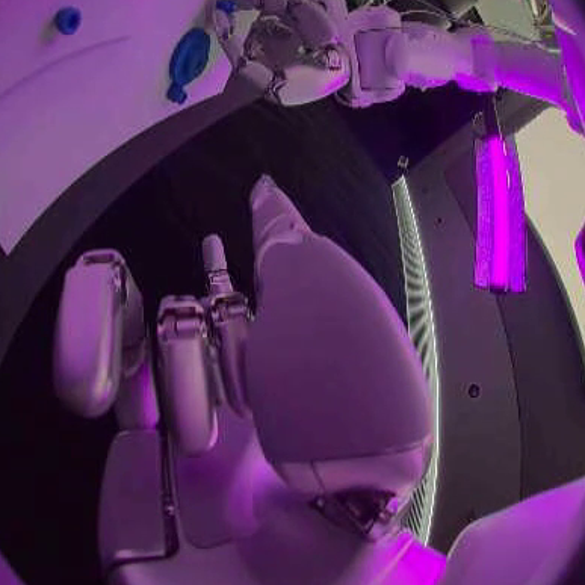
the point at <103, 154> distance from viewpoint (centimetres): 13.7
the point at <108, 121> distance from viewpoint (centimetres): 11.6
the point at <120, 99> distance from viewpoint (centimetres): 11.2
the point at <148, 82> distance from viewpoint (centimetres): 13.2
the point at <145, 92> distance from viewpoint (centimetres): 14.0
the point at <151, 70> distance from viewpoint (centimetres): 12.4
